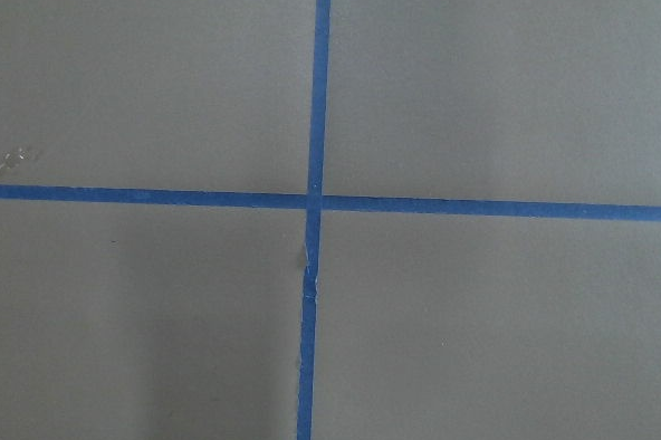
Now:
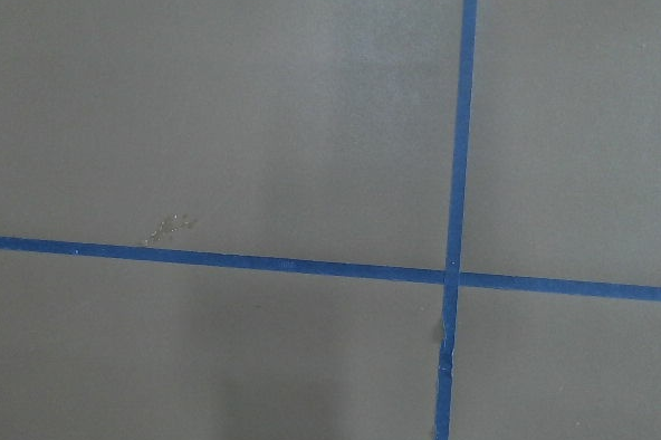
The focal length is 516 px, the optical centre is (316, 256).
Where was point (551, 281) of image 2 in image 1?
[414, 201]
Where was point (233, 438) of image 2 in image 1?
[93, 380]
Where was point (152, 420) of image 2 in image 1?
[6, 367]
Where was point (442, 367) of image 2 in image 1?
[306, 295]
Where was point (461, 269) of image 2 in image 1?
[324, 192]
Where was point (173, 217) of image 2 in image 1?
[17, 150]
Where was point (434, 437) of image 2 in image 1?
[300, 366]
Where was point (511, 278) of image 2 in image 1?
[375, 199]
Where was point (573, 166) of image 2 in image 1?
[436, 79]
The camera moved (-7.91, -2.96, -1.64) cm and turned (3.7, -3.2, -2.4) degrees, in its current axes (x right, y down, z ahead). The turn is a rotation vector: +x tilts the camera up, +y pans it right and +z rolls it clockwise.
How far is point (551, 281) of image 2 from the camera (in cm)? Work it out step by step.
Same point in image 1: (414, 201)
Lens distortion: small
Corrected for the turn = (414, 201) rotated by (-3.7, 3.2, 2.4) degrees = (445, 239)
Shift in x = 445 - 551 = -106 px
Pixels from centre = 445 - 316 = 129 px
Depth = (focal length * move right - pixels from centre * move ahead) / shift = (516 * (-7.91) - 129 * (-1.64)) / (-106) = (-4081.56 - (-211.56)) / (-106) = -3870 / (-106) = 36.5 cm
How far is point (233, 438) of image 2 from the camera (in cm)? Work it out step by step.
Same point in image 1: (93, 380)
Lens distortion: small
Corrected for the turn = (93, 380) rotated by (-3.7, 3.2, 2.4) degrees = (117, 404)
Shift in x = 117 - 233 = -116 px
Pixels from centre = 117 - 316 = -199 px
Depth = (focal length * move right - pixels from centre * move ahead) / shift = (516 * (-7.91) - (-199) * (-1.64)) / (-116) = (-4081.56 - 326.36) / (-116) = -4407.92 / (-116) = 38.0 cm
